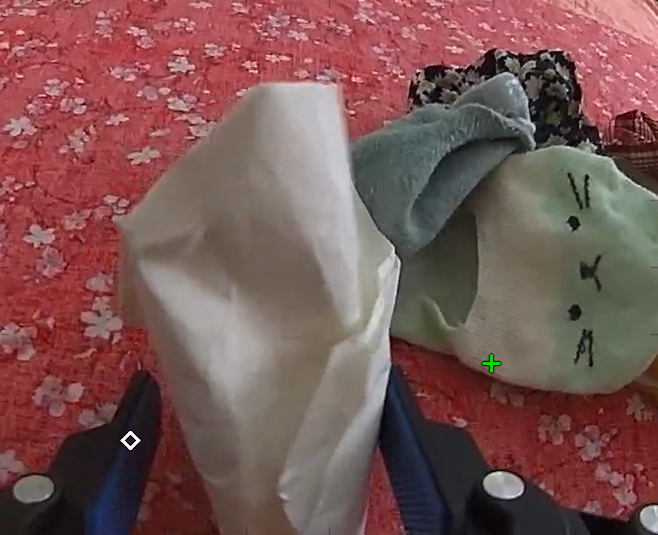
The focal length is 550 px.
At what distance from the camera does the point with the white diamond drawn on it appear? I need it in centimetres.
8.8
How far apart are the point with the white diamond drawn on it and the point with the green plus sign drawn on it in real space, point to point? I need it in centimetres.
10.3
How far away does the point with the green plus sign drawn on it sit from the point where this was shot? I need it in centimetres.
15.1
